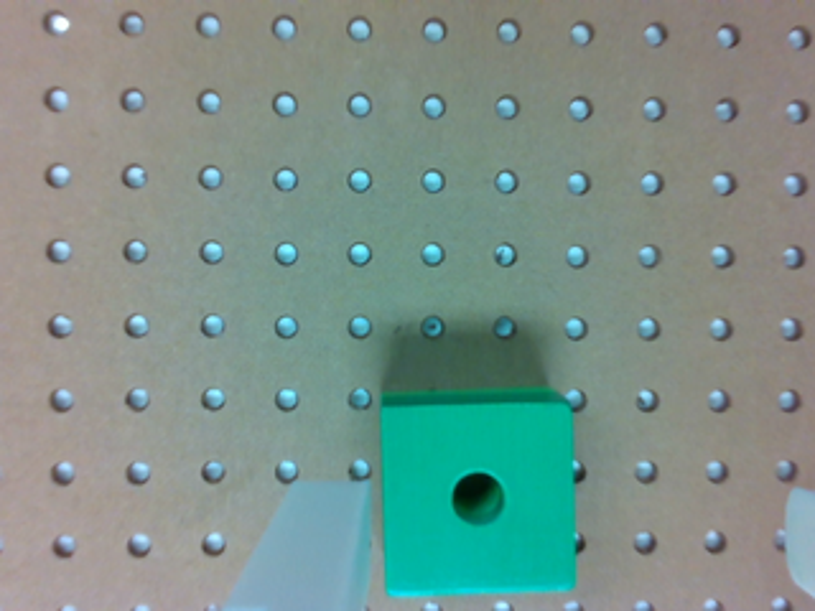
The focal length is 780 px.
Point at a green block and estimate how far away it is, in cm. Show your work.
Pixel: (477, 462)
Edges: (383, 495), (573, 488)
Size in the image = sqrt((573 - 383)^2 + (495 - 488)^2) = 190 px
Actual size: about 6.0 cm
Depth = focal length * actual size / size in the image = 780 * 6.0 / 190 = 24.6 cm
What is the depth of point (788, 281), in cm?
27.7
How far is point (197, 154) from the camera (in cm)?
26.6
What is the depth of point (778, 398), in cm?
27.9
